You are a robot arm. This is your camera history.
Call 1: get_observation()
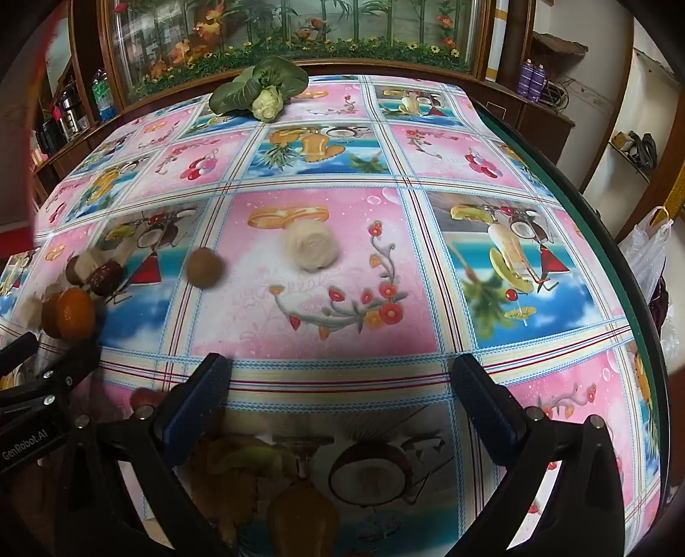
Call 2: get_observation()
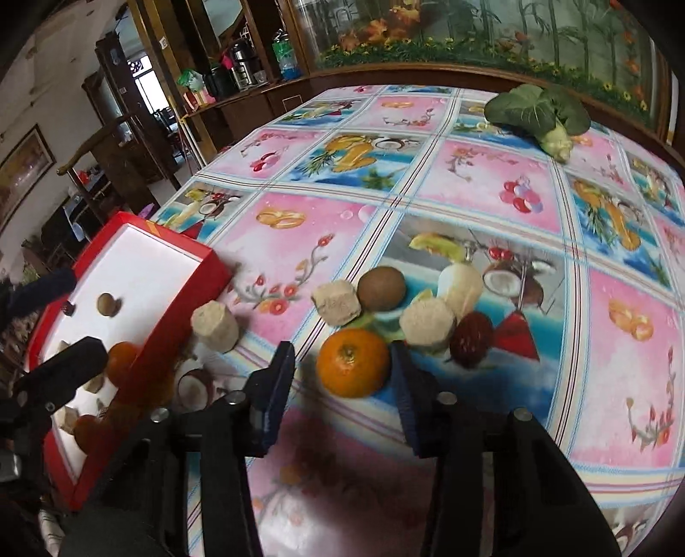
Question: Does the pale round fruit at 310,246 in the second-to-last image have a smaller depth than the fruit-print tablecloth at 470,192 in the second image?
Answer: Yes

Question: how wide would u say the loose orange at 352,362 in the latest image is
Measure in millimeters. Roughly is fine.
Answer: 31

